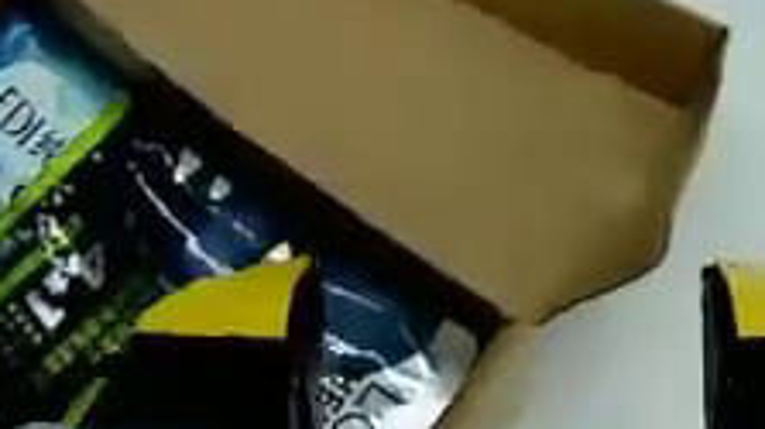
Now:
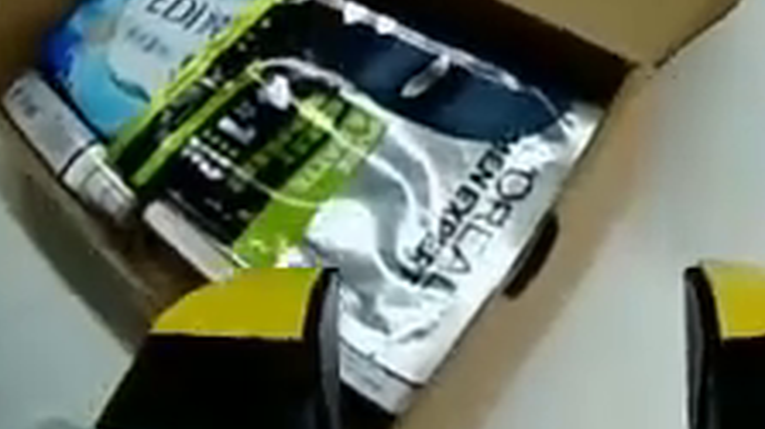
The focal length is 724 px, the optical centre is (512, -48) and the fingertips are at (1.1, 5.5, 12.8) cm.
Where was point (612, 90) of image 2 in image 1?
[486, 332]
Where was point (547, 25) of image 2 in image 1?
[403, 249]
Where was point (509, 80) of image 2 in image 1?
[362, 291]
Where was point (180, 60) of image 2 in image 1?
[10, 187]
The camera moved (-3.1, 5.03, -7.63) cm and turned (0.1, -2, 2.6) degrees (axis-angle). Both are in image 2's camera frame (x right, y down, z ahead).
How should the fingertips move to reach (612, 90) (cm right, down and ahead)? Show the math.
Match in image 1: (486, 332)
Lens distortion: too large to triangulate
Depth ≈ 24.7 cm
Right of the camera = (x − centre x) × depth / focal length = (612 − 512) × 24.7 / 724 = 3.4 cm
Down from the camera = (y − centre y) × depth / focal length = (90 − (-48)) × 24.7 / 724 = 4.7 cm
Offset = (right, down, depth) − fingertips = (3.4, 4.7, 24.7) − (1.1, 5.5, 12.8) = (2.3, -0.8, 11.9) cm
Between the fingers? no
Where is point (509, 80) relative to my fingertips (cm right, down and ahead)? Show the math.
Match in image 1: (362, 291)
Lens distortion: too large to triangulate
Depth ≈ 26.5 cm
Right of the camera = (x − centre x) × depth / focal length = (509 − 512) × 26.5 / 724 = -0.1 cm
Down from the camera = (y − centre y) × depth / focal length = (80 − (-48)) × 26.5 / 724 = 4.7 cm
Offset = (right, down, depth) − fingertips = (-0.1, 4.7, 26.5) − (1.1, 5.5, 12.8) = (-1.2, -0.8, 13.7) cm
Between the fingers? no
